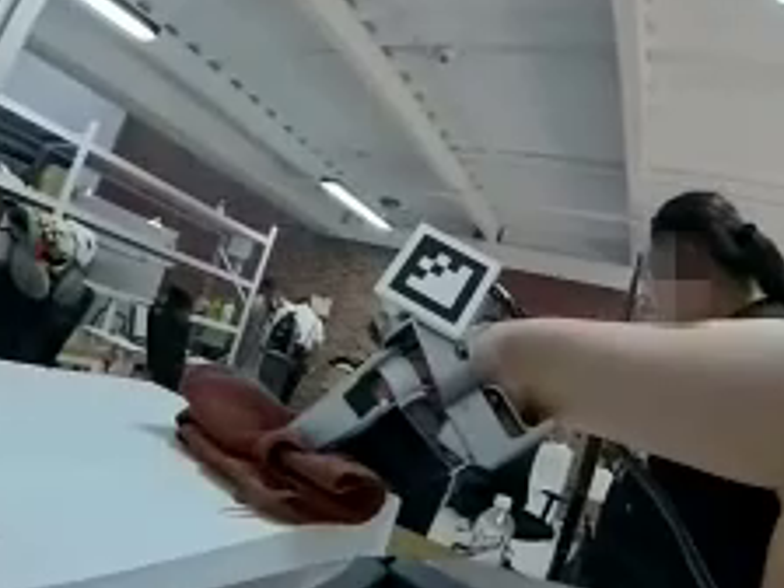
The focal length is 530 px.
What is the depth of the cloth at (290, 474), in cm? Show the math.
Real size ≈ 14.2 cm
Edge pixels: (182, 390), (353, 523)
Size in the image = √((353 - 182)² + (523 - 390)²) = 217 px
Distance from the camera = focal length · real size / size in the image = 530 · 14.2 / 217 = 34.7 cm
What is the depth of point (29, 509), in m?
0.178
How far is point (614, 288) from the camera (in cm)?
432.3
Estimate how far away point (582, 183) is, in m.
3.884
